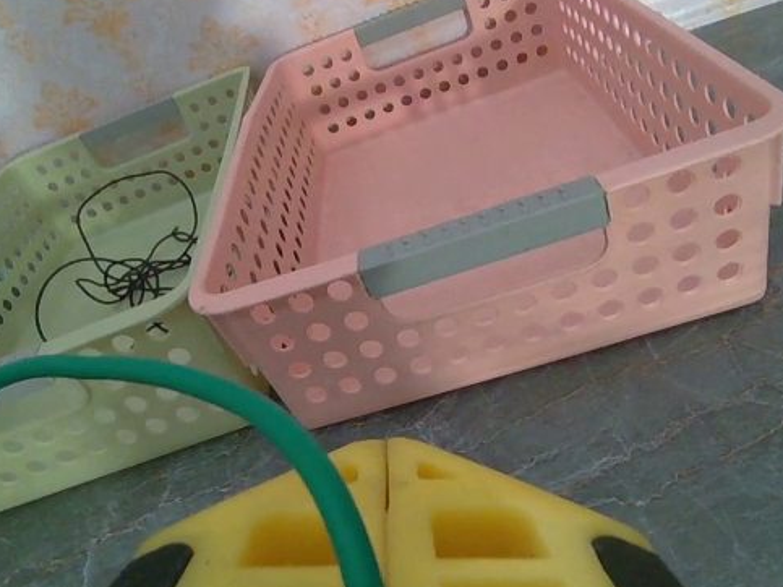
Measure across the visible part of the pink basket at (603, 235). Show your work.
True span: about 20.8 cm
Edges: (199, 261), (777, 90)
Span in pixels = sqrt((777 - 199)^2 + (261 - 90)^2) = 603 px
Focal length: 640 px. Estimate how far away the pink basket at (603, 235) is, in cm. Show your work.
Distance from the camera = focal length * true span / span in pixels = 640 * 20.8 / 603 = 22.1 cm
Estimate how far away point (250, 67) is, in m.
0.464
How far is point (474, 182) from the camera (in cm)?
38.0
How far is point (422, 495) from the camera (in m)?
0.073
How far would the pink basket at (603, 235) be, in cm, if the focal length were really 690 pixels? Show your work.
Distance from the camera = focal length * true span / span in pixels = 690 * 20.8 / 603 = 23.8 cm
